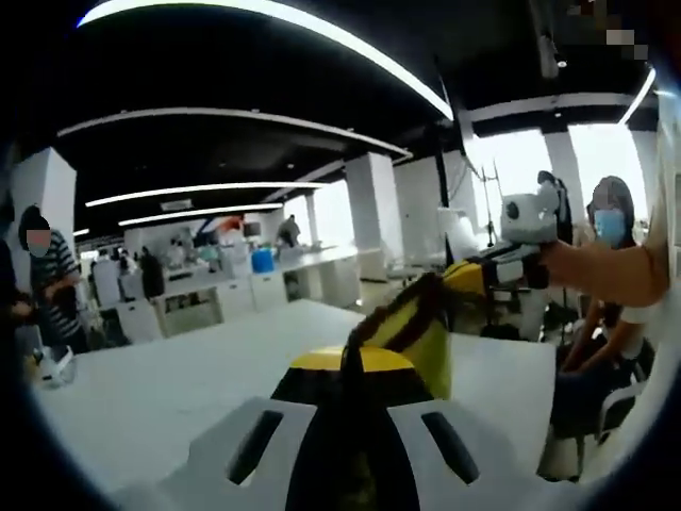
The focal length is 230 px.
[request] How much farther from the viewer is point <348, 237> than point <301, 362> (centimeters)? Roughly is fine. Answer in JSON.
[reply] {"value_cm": 506}
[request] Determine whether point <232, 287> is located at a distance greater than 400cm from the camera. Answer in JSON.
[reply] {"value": false}
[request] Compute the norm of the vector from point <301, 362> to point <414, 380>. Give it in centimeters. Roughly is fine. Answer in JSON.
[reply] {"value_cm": 5}
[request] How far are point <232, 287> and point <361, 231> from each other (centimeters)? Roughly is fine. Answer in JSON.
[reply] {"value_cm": 289}
